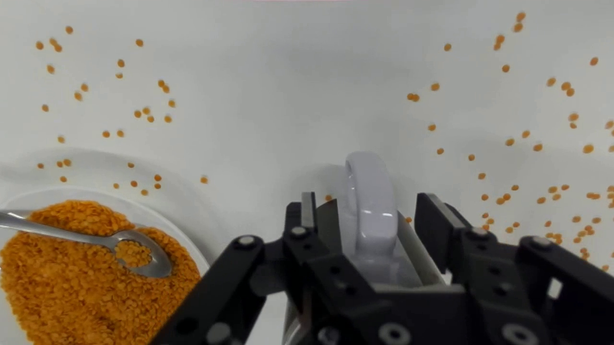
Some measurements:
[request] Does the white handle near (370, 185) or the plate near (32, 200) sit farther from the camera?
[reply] the plate
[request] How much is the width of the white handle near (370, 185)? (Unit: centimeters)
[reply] approx. 2.2 cm
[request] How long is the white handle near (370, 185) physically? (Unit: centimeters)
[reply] approx. 5.2 cm
